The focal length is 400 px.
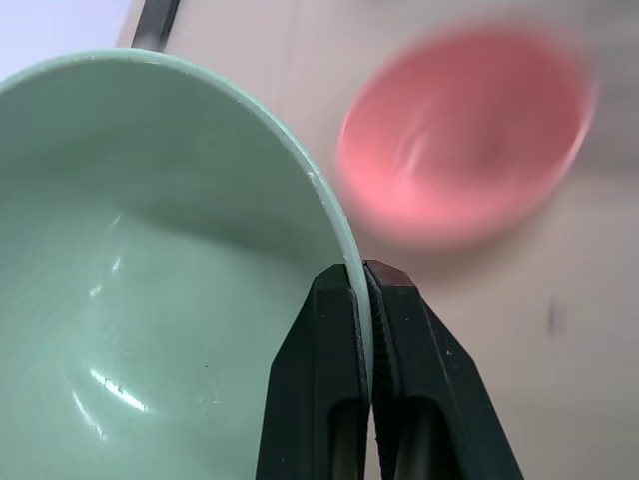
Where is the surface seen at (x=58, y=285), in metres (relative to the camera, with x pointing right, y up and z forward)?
(-0.088, -0.015, 0.132)

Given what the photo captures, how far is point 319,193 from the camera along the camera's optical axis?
3.08 inches

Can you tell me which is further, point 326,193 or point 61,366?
point 61,366

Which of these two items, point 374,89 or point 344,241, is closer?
point 344,241

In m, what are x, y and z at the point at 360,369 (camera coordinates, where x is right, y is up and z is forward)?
(0.006, -0.020, 0.062)

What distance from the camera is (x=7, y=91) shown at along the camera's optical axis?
8.8 centimetres

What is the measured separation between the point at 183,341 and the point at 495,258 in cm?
18.4

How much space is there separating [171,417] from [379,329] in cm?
9.2

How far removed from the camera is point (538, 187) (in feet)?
0.724

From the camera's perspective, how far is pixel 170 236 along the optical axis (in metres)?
0.130

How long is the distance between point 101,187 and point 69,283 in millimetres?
36

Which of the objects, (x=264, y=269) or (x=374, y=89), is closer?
(x=264, y=269)

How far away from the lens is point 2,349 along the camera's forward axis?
0.126m

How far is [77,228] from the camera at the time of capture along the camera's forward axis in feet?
0.426

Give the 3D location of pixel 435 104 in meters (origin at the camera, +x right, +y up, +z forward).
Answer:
(0.080, 0.096, 0.274)

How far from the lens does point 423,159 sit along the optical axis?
0.283m

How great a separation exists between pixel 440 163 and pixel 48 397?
0.251m

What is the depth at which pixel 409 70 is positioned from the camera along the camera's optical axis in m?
0.266

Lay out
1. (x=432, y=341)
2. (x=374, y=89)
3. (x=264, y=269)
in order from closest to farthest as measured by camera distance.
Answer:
(x=432, y=341), (x=264, y=269), (x=374, y=89)

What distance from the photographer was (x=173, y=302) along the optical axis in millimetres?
130

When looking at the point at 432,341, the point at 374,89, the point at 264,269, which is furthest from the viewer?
the point at 374,89

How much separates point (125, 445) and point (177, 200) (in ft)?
0.266
